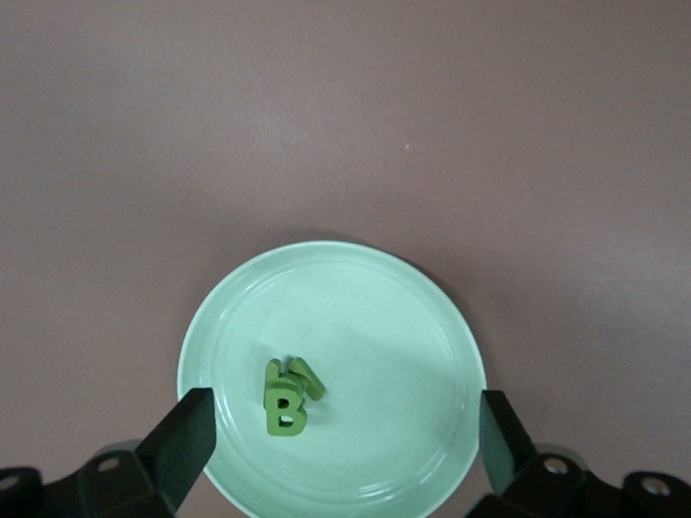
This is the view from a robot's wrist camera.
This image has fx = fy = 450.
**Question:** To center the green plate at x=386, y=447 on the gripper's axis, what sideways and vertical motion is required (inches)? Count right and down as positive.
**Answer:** 0.7, 3.5

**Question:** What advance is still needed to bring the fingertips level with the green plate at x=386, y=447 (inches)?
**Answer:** 5.4

